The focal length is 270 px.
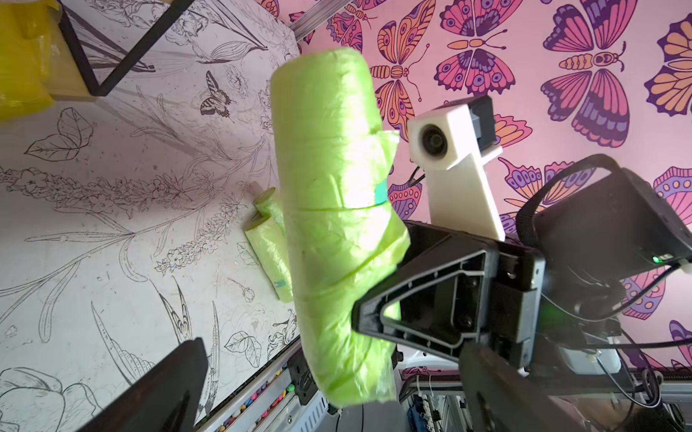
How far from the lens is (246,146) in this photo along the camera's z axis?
1.613ft

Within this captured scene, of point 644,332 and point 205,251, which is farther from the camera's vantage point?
point 644,332

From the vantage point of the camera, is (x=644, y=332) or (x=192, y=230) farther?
(x=644, y=332)

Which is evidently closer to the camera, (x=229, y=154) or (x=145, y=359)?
(x=145, y=359)

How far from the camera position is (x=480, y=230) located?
18.2 centimetres

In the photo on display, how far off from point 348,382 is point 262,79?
60.9 cm

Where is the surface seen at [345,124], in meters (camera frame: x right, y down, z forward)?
(0.000, -0.032, 0.101)

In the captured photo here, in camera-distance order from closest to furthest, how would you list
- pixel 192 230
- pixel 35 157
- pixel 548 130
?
1. pixel 35 157
2. pixel 192 230
3. pixel 548 130

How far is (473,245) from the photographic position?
154mm

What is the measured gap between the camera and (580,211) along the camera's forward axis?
190mm

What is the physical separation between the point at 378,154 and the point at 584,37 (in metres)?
0.716

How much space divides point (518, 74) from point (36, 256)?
0.826 meters

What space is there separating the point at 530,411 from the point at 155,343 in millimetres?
344

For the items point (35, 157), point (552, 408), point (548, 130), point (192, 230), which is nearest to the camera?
point (552, 408)

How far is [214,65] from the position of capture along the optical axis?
47.1 cm

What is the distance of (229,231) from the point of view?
1.351 feet

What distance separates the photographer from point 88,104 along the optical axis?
287 mm

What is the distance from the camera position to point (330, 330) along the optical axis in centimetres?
12.5

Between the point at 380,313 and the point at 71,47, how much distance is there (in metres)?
0.407

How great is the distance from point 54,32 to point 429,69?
687mm

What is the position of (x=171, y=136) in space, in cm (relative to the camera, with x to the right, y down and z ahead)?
(-24.3, -10.5, 36.5)

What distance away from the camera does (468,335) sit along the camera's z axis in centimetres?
15.5

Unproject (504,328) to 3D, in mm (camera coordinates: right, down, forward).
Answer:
(89, 59, 160)
